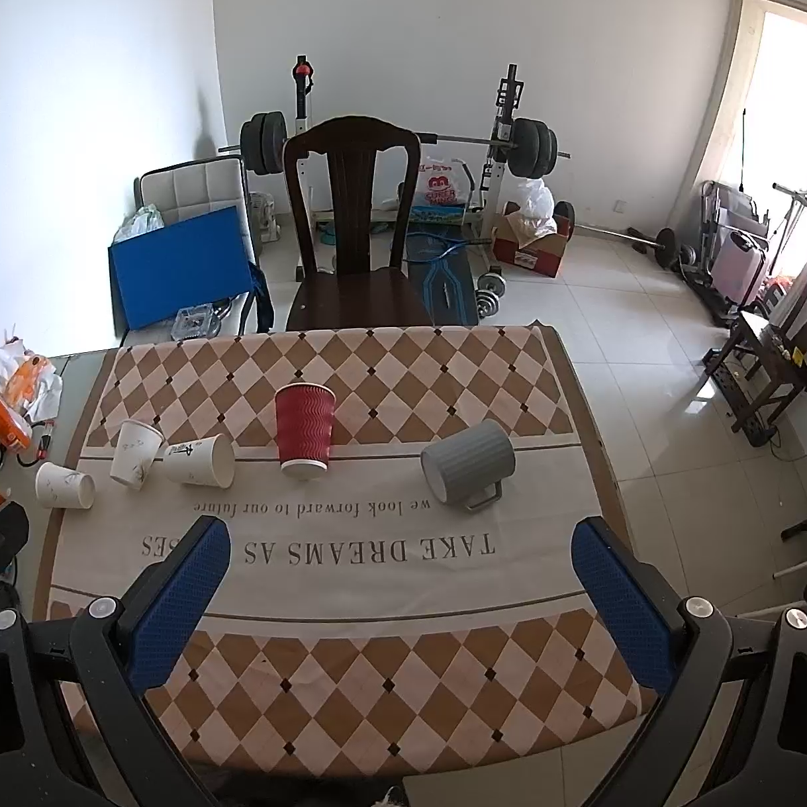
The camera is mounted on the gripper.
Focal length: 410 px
A tight bounding box around the red paper cup located at (302, 404) must grow to also include the grey ribbed mug located at (471, 461). Which side edge has to be pushed outward, the right or left one? Answer: right
Leave the leftmost of the two items and take the other. Which one gets taken, the grey ribbed mug located at (471, 461) or the red paper cup located at (302, 404)? Answer: the grey ribbed mug
